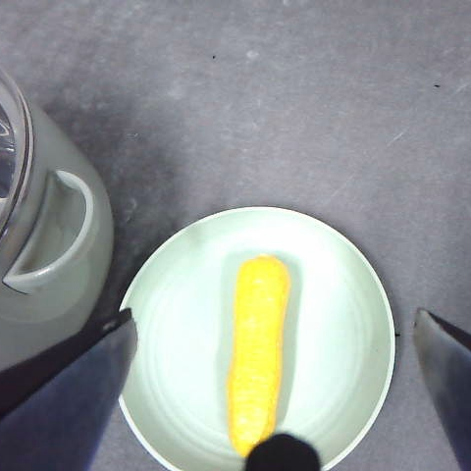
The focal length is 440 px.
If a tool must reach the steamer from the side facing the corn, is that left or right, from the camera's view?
right

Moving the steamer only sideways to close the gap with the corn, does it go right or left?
right

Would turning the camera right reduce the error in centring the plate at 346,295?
yes

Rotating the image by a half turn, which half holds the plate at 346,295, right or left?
left

